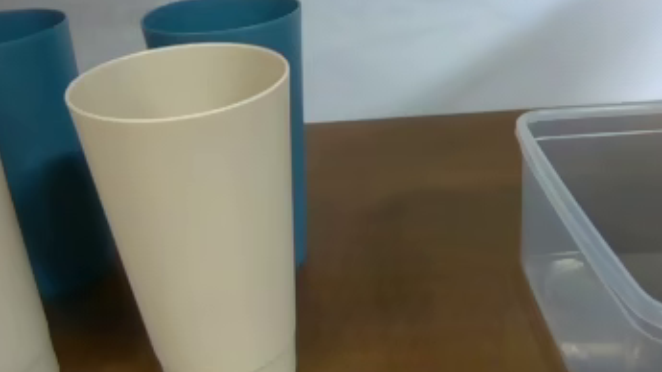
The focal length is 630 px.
Q1. Checking: how far is pixel (446, 215) from my camera right now? A rough figure will do. Tell me briefly.
A1. The distance from the camera to pixel (446, 215) is 459 mm.

Q2. What's the camera's distance to the bin at (603, 275)? A rough figure will do. Tell me briefly. It may not be in the frame, in which case answer "NOT_FOUND".
A2. The bin at (603, 275) sits 236 mm from the camera.

Q3. Checking: how far is pixel (563, 252) from my camera right now? A rough figure will do. Tell me briefly.
A3. The estimated depth of pixel (563, 252) from the camera is 290 mm.

